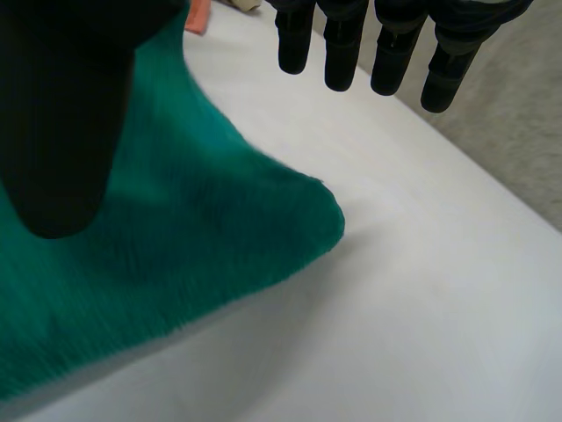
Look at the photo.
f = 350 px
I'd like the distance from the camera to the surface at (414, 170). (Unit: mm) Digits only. 389
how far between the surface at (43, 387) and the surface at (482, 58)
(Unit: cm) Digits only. 61.6
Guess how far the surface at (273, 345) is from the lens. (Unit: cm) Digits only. 16.2
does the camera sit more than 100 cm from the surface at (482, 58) no
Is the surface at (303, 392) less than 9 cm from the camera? no
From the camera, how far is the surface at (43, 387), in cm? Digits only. 11.9
